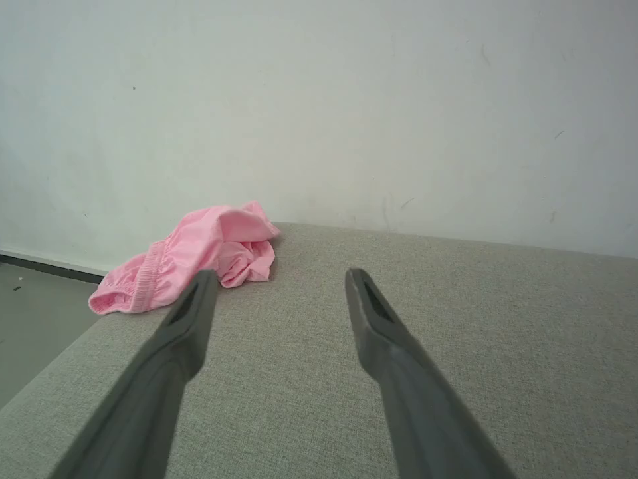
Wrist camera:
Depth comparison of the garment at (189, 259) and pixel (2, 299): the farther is pixel (2, 299).
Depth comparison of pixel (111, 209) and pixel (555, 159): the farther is pixel (111, 209).
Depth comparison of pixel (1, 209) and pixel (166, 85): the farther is pixel (1, 209).
